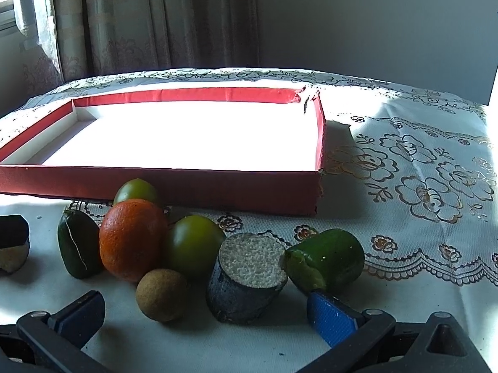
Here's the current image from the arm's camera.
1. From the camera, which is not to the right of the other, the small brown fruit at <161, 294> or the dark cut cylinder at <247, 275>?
the small brown fruit
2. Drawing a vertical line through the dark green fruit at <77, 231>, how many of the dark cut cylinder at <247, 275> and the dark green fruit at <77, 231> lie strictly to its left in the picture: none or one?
none
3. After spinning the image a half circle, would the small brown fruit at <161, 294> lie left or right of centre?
right
